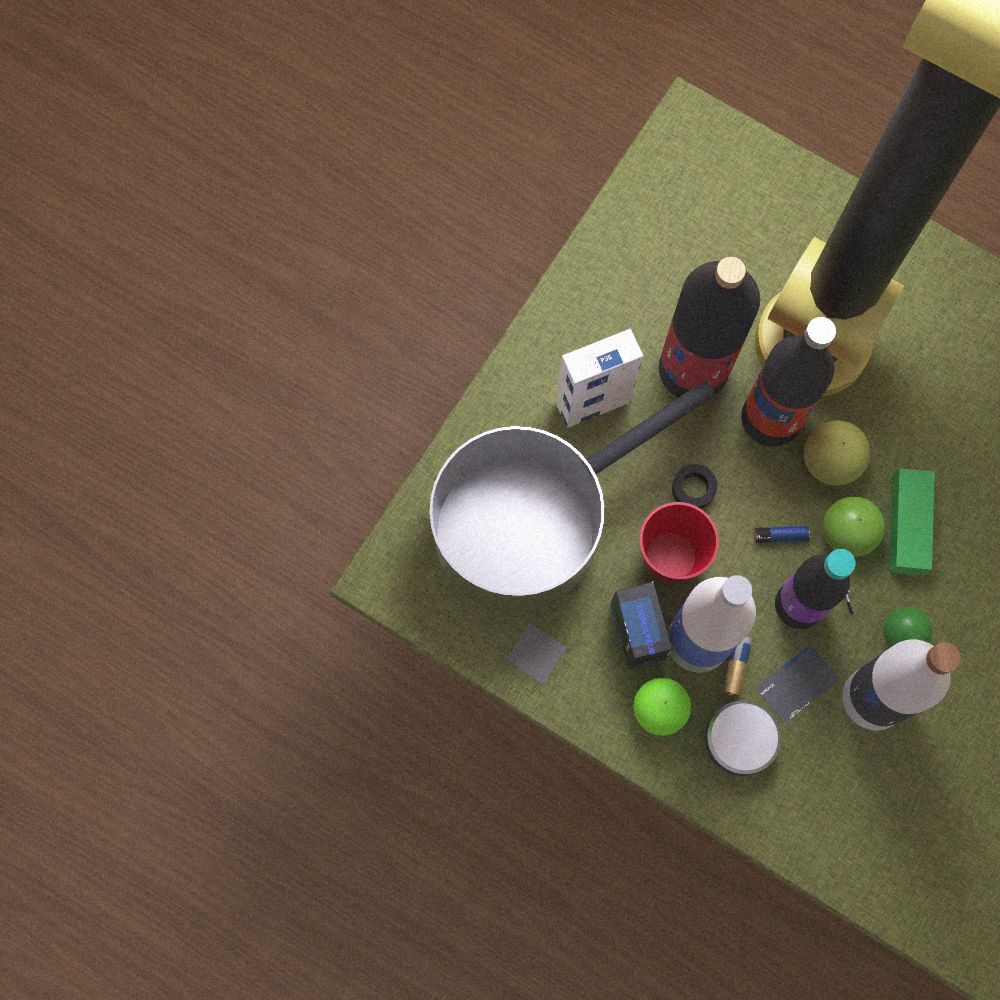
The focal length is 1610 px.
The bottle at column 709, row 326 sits 5.8ft from the camera.
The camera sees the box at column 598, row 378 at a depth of 6.0ft.
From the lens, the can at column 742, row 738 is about 6.1ft away.
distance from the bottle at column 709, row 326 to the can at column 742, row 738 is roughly 1.6ft
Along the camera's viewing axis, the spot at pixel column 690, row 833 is 8.1ft out.
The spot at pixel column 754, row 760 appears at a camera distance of 6.1ft.
